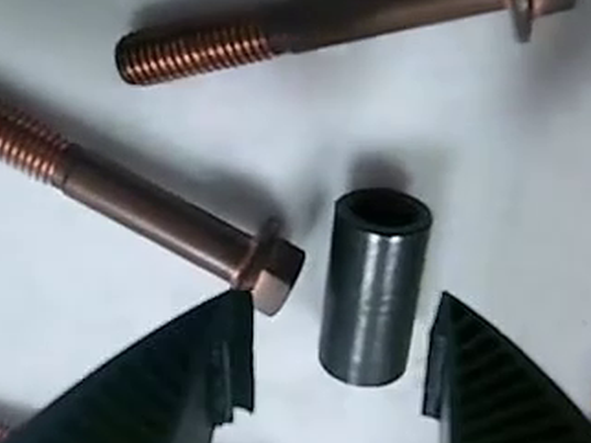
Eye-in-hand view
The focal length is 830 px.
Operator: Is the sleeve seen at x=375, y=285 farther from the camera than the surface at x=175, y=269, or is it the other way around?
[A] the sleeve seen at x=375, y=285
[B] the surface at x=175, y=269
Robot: [B]
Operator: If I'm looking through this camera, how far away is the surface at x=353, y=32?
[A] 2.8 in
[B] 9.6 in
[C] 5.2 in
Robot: [C]
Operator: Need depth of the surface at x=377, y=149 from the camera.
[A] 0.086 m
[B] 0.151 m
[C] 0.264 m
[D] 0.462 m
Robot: [B]
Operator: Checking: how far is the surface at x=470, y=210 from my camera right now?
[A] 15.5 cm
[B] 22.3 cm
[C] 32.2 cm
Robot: [A]
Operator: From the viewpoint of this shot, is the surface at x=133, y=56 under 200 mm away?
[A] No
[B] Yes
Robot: [B]
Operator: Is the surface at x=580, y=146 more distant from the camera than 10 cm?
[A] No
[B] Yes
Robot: [B]
